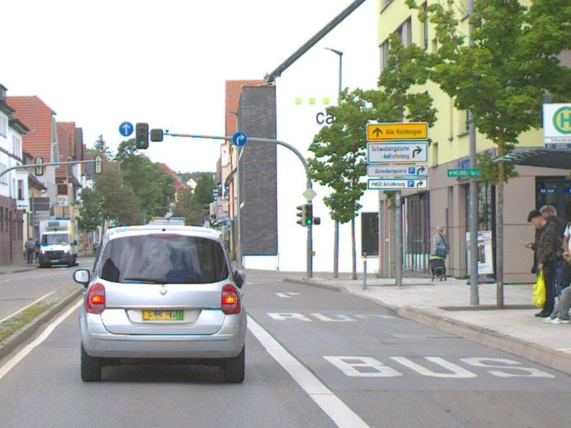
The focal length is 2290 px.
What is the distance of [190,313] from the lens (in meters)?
21.9

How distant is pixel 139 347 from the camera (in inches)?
863

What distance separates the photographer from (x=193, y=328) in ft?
72.0

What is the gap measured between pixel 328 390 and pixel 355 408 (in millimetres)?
2142

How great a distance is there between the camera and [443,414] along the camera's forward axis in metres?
19.4

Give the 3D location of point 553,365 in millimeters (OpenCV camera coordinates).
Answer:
(3088, 1734, 26470)

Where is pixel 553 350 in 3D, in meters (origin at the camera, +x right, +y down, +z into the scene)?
(3.21, 1.63, 27.59)

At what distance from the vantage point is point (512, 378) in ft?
79.1

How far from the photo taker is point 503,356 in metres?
28.1

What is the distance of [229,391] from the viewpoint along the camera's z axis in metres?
21.5

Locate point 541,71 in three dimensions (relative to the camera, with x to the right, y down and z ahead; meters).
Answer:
(4.45, -2.45, 40.08)

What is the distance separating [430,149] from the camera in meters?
59.9

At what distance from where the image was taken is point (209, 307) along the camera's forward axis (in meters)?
22.0
